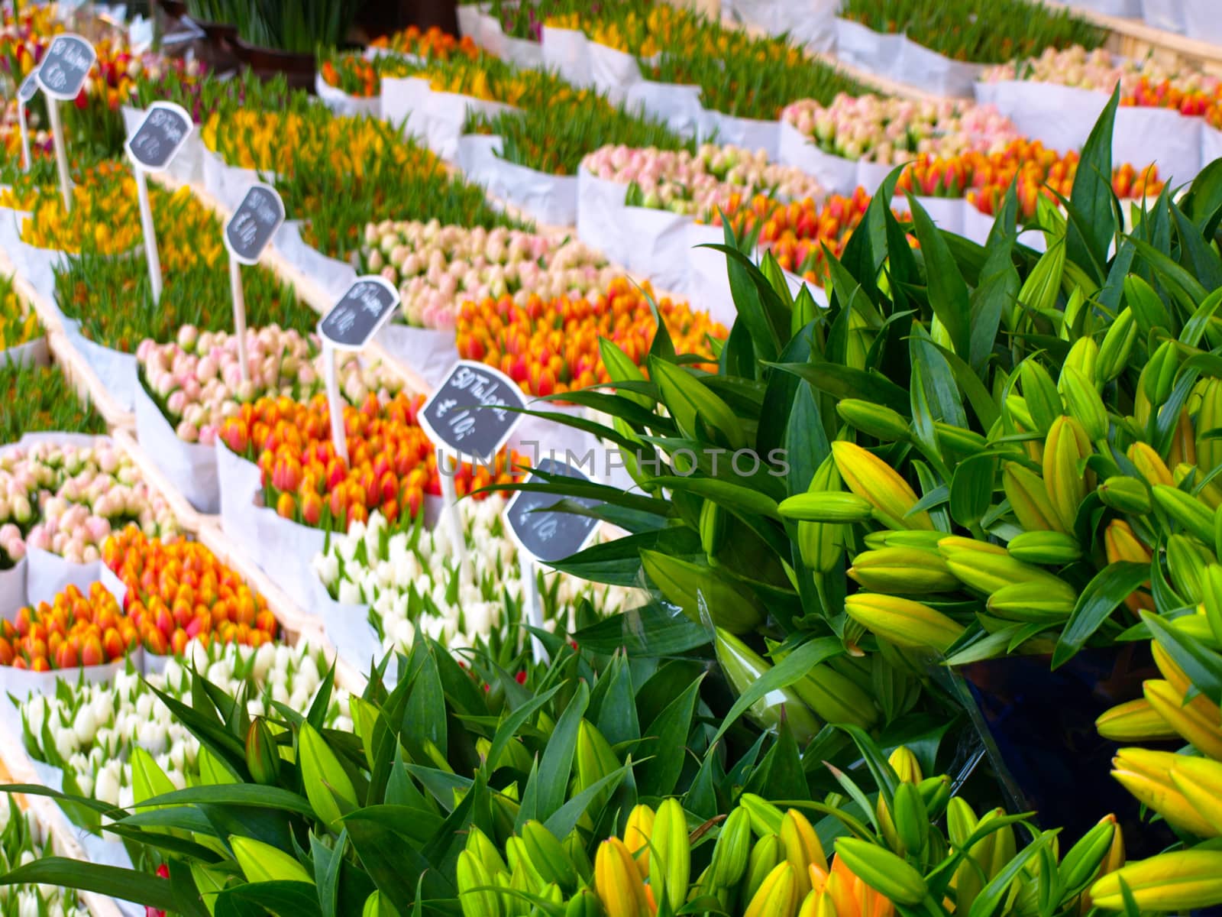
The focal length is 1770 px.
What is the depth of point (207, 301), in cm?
316.2
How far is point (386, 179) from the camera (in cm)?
348.1
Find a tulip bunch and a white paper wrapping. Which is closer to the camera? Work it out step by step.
Tulip bunch: at (150, 725), depth ≈ 224.1 cm
White paper wrapping: at (266, 529), depth ≈ 265.7 cm
Comparison: 224.1 < 265.7
Closer: tulip bunch
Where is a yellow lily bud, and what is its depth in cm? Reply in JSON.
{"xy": [879, 486], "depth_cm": 145.8}
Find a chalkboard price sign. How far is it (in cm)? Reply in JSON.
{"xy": [547, 521], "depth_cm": 204.3}
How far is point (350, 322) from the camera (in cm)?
246.5
